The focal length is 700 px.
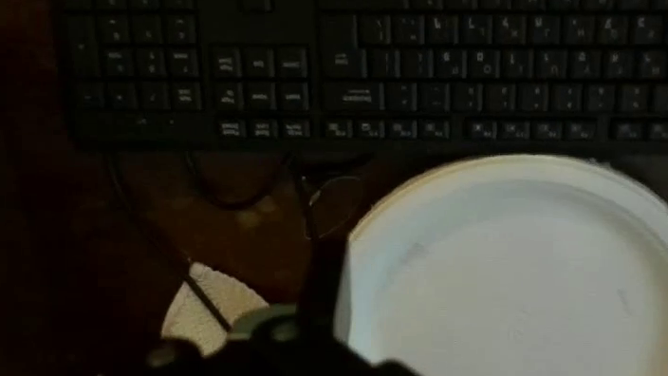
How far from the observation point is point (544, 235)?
0.414 m

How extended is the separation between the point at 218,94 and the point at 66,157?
12.2 centimetres

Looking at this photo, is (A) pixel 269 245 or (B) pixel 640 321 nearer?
(B) pixel 640 321

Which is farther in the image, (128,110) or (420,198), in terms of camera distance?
(128,110)

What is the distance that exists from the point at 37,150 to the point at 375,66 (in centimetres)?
23.1

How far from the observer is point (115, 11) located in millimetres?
413

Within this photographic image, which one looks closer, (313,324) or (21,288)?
(313,324)

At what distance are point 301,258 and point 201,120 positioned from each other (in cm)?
11.6

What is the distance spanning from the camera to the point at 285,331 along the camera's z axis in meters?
0.117

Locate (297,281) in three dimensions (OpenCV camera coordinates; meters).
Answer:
(-0.024, 0.064, 0.481)

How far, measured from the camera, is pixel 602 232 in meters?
0.403

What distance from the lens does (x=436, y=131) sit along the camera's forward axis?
407mm

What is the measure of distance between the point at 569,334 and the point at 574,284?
0.037 metres

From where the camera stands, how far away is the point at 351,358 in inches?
4.27

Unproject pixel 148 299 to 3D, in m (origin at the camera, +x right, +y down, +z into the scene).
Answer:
(-0.128, 0.078, 0.505)

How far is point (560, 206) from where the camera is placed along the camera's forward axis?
0.405 metres

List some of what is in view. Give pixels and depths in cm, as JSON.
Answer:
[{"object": "white plate", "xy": [535, 286], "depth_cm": 42.7}]

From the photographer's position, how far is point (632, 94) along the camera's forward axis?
38.7 centimetres
